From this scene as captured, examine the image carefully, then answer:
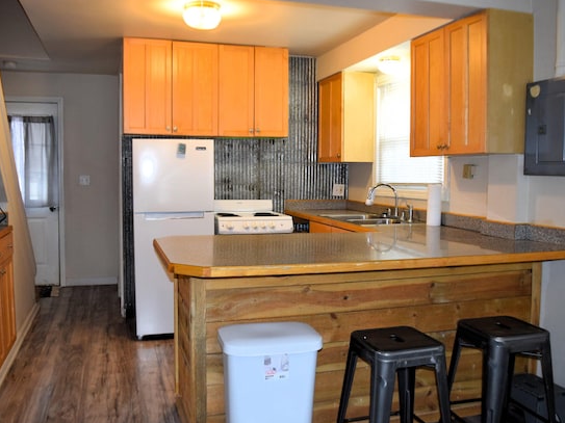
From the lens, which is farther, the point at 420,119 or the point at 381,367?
the point at 420,119

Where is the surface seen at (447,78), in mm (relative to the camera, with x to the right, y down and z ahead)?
(972, -783, 3147)

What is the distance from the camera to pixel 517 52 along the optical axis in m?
2.89

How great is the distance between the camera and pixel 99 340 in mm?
4169

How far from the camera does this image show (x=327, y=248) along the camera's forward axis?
253 cm

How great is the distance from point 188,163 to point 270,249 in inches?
78.4

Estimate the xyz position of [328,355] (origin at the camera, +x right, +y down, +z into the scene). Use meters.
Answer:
(0.21, 0.67, 2.48)

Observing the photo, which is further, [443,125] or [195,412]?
[443,125]

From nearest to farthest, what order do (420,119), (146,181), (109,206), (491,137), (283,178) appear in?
1. (491,137)
2. (420,119)
3. (146,181)
4. (283,178)
5. (109,206)

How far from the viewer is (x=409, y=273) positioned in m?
2.56

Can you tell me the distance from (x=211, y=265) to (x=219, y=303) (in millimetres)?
298

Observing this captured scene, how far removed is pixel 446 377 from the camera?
221 centimetres

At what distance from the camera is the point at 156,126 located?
14.5 ft

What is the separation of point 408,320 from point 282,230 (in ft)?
6.58

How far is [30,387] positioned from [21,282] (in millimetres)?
1155

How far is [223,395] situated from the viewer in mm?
2344

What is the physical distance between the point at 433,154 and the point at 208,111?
2.05 meters

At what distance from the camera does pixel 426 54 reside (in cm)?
334

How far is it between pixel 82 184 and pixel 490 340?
5.07 meters

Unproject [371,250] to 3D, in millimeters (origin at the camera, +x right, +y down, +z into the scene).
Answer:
(417, 184, 2500)

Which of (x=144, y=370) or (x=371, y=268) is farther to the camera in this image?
(x=144, y=370)

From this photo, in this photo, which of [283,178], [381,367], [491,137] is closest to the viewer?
[381,367]

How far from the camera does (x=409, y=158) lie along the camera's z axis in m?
4.34
